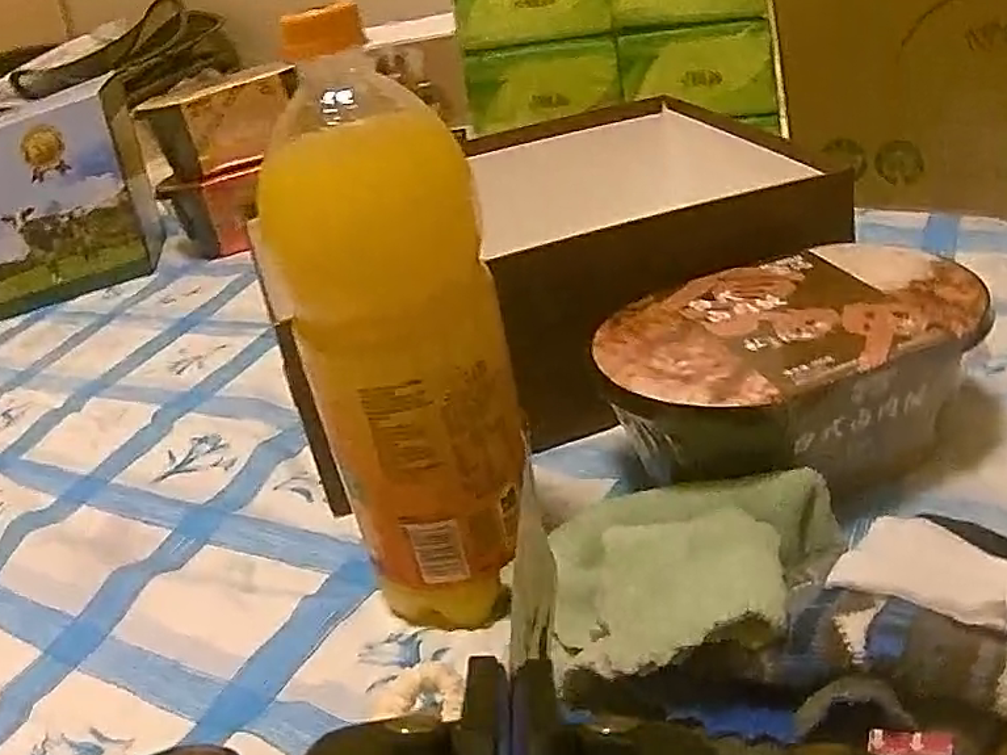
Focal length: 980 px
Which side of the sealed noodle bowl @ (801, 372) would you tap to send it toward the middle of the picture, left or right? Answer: right
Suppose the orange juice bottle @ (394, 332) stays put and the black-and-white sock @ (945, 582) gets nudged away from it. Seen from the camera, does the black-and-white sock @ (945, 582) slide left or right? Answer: right
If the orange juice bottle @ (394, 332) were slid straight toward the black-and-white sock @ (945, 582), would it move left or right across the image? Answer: right
